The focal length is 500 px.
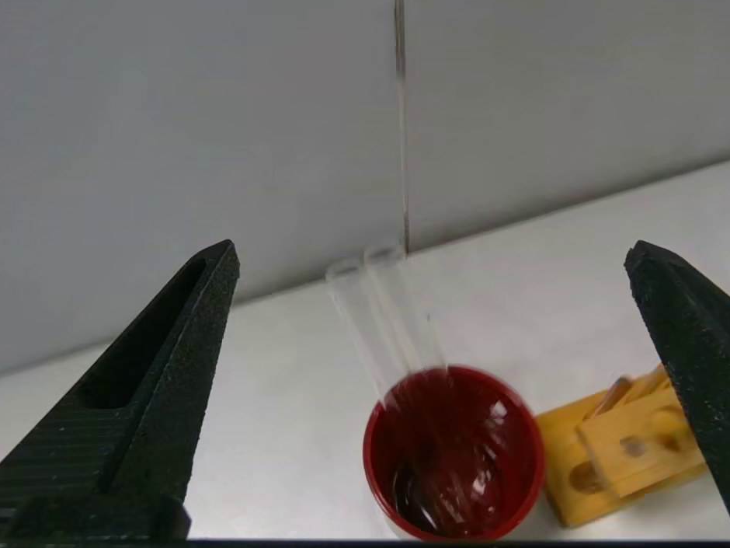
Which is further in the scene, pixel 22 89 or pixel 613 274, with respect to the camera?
pixel 613 274

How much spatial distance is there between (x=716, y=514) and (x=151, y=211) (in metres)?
0.378

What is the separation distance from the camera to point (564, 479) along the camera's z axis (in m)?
0.280

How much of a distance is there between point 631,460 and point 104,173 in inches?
11.96

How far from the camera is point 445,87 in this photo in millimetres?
301

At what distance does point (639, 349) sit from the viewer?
340 millimetres

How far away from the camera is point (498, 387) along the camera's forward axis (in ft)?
0.794

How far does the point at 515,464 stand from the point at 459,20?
0.782 ft

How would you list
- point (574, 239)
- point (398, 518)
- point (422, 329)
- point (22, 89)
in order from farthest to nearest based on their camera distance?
point (574, 239) > point (422, 329) > point (22, 89) > point (398, 518)

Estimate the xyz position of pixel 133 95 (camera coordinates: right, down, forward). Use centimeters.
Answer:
(-11.4, -8.8, 25.3)

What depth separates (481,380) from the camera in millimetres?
246

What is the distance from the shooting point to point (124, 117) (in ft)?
0.852

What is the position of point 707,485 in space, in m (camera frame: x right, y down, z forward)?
(0.205, 0.126, 0.287)

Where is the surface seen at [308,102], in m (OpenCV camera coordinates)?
(-0.031, -0.097, 0.283)

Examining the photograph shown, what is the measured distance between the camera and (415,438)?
0.908ft

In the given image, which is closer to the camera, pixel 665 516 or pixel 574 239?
pixel 665 516

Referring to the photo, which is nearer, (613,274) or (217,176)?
(217,176)

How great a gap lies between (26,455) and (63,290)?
1.008 ft

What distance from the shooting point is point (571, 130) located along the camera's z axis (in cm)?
35.9

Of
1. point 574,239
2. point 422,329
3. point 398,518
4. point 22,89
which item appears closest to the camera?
point 398,518

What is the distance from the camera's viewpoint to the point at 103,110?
254 mm

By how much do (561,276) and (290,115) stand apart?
0.236 m
